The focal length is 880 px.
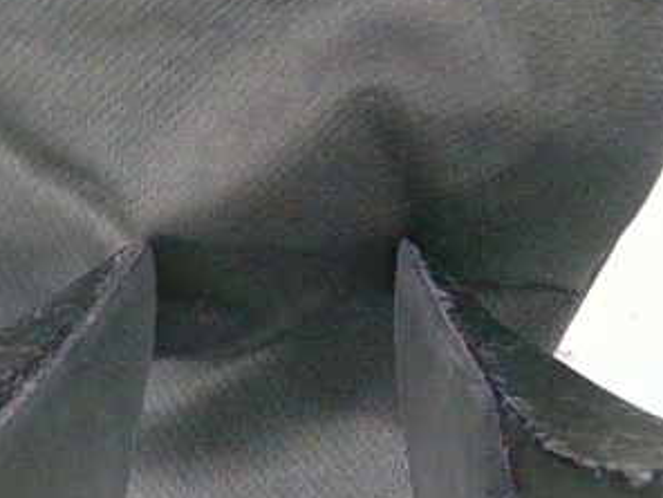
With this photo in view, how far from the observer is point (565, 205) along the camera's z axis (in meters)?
0.13

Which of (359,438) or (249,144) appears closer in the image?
(249,144)

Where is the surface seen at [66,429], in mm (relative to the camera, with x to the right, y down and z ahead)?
(-29, 20, 98)

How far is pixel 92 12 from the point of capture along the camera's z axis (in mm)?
125

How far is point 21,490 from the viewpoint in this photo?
8.4 centimetres

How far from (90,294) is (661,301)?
0.09m

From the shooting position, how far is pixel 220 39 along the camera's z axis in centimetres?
12.4

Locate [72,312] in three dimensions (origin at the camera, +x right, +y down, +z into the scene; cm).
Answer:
(-3.3, 0.8, 11.3)

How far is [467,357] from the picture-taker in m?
0.10

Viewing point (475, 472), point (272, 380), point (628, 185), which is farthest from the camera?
point (272, 380)

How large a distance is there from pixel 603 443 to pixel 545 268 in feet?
0.23

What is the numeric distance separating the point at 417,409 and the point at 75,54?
71mm

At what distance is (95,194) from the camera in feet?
0.47

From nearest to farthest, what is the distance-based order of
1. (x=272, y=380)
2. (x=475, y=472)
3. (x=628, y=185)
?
1. (x=475, y=472)
2. (x=628, y=185)
3. (x=272, y=380)

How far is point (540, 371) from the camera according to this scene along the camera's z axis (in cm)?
9.5

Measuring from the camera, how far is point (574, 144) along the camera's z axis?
124 millimetres

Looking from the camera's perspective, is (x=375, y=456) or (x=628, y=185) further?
(x=375, y=456)

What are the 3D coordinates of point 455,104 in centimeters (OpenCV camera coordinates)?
(1.7, -2.0, 12.2)

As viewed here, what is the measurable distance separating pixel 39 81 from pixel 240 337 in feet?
0.18

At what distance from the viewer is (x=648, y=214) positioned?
14.4 cm

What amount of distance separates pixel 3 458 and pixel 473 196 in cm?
7.7
